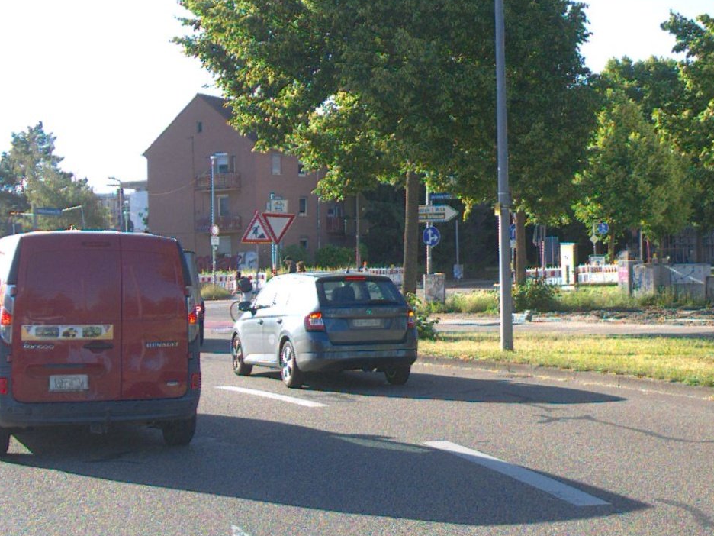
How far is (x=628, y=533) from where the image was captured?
697 centimetres

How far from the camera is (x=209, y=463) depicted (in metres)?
9.60

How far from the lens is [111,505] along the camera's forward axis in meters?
7.98

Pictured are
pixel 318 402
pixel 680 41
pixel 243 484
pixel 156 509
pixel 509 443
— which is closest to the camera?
pixel 156 509

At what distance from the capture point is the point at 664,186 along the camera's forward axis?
2850 inches

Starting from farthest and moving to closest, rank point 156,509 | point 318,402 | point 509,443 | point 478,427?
1. point 318,402
2. point 478,427
3. point 509,443
4. point 156,509

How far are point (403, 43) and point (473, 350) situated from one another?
557 cm

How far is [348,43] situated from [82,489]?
14.1 m

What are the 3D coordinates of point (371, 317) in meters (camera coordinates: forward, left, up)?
(15.28, -0.18, -0.58)

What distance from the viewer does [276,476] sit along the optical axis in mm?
8947

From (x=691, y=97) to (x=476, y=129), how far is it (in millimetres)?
5445

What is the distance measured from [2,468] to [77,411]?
0.73m

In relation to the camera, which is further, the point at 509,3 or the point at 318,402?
the point at 509,3

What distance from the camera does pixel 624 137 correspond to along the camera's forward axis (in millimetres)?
71363

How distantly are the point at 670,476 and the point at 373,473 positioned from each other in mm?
2146

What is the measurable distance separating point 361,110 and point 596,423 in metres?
14.1

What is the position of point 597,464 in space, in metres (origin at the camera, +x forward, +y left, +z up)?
(9.10, -1.79, -1.39)

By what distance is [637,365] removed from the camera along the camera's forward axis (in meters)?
15.8

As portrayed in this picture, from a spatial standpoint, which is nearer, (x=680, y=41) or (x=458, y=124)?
(x=680, y=41)

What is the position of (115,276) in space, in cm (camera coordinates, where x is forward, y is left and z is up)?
(966, 186, -6)

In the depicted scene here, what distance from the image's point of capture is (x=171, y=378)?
32.1ft

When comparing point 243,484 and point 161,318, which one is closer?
point 243,484

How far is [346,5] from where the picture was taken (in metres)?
22.1
